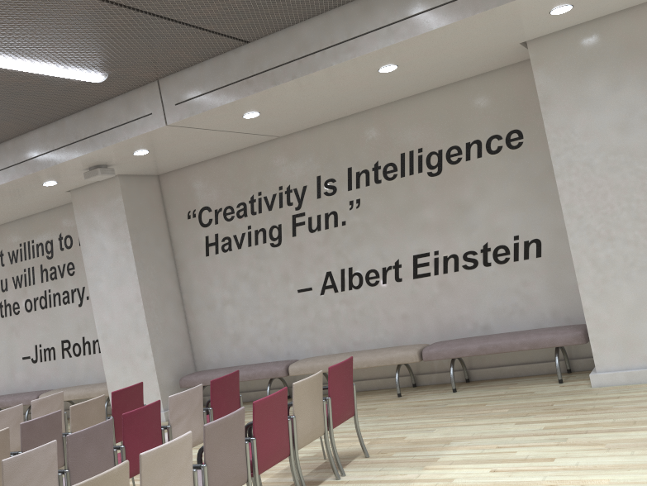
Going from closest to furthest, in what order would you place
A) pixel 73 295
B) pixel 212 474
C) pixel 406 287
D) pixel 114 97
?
pixel 212 474 → pixel 114 97 → pixel 406 287 → pixel 73 295

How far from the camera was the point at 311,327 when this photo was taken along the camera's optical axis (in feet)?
32.4

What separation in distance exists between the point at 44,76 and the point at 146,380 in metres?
4.85

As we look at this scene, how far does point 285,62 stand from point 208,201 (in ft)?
12.8

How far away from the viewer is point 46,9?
5.42m

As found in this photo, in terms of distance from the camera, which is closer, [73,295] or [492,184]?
[492,184]

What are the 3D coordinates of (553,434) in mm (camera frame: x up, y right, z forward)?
(-1553, 1860, 6031)

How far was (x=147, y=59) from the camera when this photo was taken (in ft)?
23.2

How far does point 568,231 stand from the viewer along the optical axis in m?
7.42

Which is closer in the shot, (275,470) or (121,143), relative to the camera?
(275,470)

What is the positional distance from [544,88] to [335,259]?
137 inches

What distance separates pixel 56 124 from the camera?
857 centimetres

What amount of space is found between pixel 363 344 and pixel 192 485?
5.29m

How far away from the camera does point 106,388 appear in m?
11.0

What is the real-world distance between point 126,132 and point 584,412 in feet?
17.9

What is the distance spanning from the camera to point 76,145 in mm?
8447

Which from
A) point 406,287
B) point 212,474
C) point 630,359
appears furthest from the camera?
point 406,287

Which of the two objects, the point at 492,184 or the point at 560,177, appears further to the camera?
the point at 492,184

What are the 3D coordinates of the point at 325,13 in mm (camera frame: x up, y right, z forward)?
(2125, 13, 6809)

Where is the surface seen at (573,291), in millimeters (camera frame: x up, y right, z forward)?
(-536, 2771, 8258)

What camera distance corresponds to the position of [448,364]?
9011mm

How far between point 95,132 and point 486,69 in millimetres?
4494

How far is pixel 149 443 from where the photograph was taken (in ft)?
19.1
